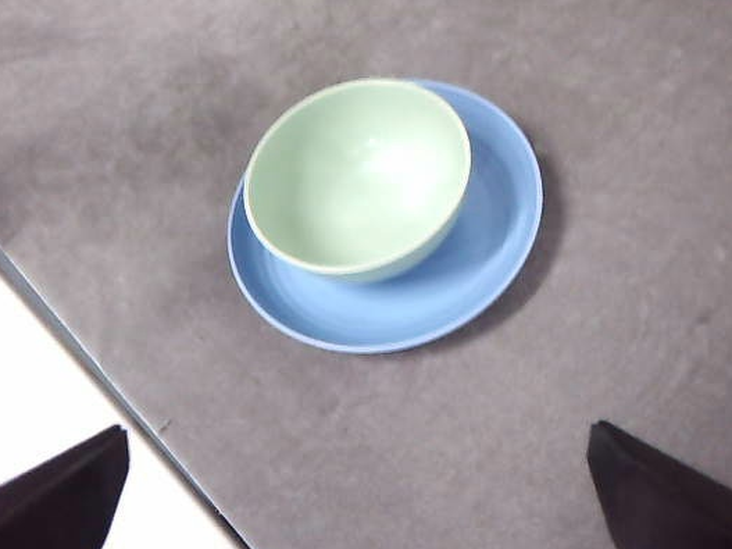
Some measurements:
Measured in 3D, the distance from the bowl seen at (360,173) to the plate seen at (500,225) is 10.0 cm.
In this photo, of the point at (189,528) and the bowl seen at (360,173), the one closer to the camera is the point at (189,528).
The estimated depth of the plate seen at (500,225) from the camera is 38.3 cm.
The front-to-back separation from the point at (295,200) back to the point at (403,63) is 7.1 cm.
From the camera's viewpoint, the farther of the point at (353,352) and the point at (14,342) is the point at (14,342).
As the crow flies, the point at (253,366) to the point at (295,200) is 10.9 cm.
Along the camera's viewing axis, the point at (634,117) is 40.6 cm out.
